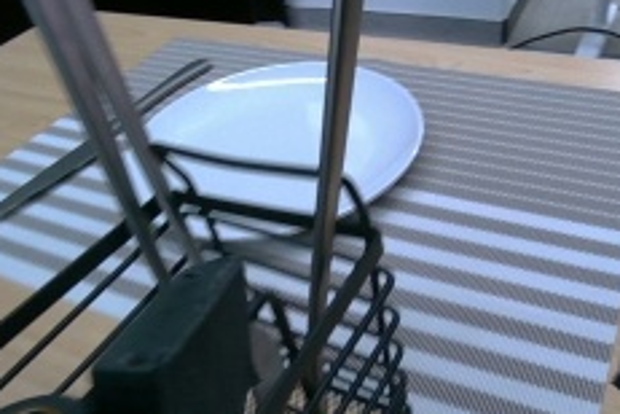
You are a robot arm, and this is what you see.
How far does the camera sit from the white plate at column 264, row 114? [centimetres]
44.3 cm
